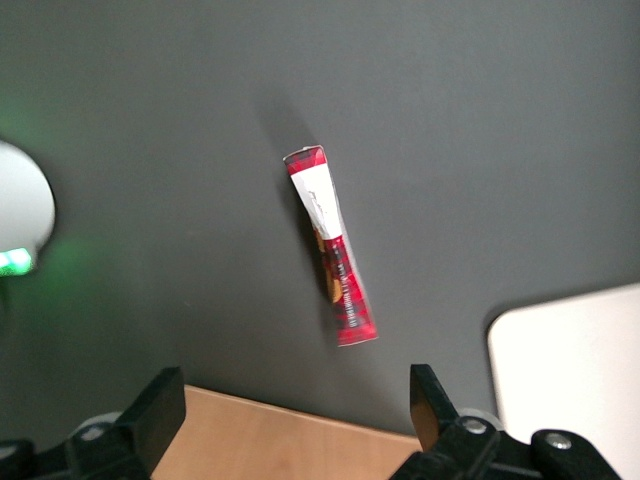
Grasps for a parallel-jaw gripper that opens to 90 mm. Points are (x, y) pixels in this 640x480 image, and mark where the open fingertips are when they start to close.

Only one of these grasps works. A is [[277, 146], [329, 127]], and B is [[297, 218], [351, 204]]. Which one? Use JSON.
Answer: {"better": "B", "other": "slips"}

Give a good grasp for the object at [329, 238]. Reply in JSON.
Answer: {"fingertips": [[312, 252], [355, 240]]}

